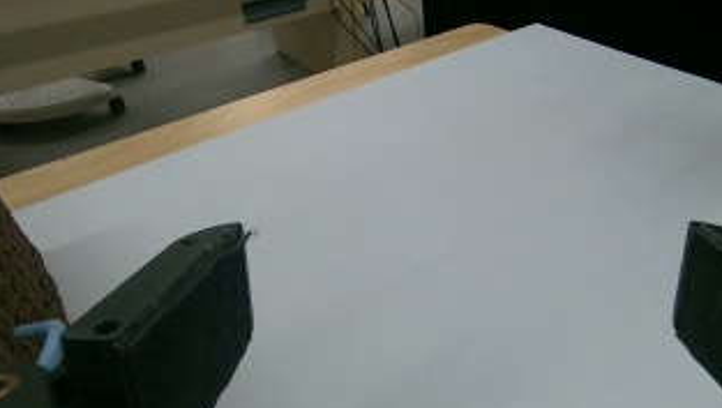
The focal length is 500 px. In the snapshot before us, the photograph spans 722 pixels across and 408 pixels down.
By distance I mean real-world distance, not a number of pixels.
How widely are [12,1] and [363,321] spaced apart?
1298 millimetres

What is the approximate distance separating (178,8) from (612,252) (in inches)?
53.99

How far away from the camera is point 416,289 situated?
30.6cm

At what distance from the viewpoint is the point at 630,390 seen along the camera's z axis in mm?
241

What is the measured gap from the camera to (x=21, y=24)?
48.31 inches

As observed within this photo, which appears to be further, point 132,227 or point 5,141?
point 5,141

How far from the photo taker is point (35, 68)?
1283mm

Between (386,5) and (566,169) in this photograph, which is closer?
(566,169)

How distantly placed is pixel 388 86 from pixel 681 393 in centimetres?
39.2

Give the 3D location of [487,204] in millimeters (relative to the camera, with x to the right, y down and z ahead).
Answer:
(95, 0, 368)

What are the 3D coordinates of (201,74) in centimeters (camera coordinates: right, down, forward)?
(-61.3, -50.3, 203.6)

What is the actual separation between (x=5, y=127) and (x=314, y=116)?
1.72 m

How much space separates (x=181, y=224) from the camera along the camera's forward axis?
372 millimetres

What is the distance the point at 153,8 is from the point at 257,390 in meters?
1.34

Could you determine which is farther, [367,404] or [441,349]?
[441,349]

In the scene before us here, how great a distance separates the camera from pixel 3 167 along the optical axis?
5.219ft

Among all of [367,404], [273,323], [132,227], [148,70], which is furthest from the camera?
[148,70]

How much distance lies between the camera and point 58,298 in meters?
0.31

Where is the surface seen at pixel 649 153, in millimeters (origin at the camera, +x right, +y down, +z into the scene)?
(247, -44, 406)

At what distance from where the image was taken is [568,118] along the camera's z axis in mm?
460

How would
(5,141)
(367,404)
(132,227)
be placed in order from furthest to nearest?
1. (5,141)
2. (132,227)
3. (367,404)

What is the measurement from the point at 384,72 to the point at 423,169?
0.23m

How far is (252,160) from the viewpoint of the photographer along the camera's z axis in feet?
1.43
